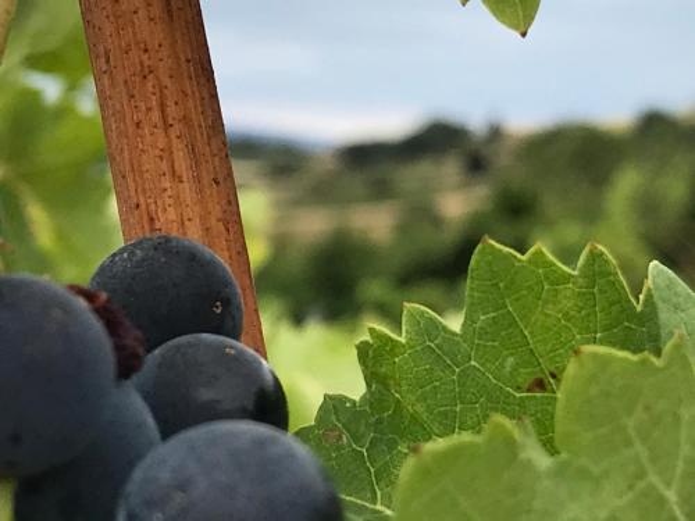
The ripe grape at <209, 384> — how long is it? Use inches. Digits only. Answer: 0.6
